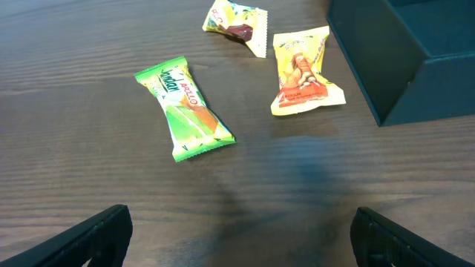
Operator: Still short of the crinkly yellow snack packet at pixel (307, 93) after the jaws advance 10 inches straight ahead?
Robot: No.
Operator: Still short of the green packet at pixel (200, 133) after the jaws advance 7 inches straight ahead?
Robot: No.
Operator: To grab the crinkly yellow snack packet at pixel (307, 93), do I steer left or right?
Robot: The crinkly yellow snack packet at pixel (307, 93)? right.
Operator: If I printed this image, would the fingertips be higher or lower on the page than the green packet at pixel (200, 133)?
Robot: The fingertips are lower in the image.
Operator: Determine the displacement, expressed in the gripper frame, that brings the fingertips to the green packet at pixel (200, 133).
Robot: Shift 1.3 inches left, 0.8 inches down and 4.7 inches forward.
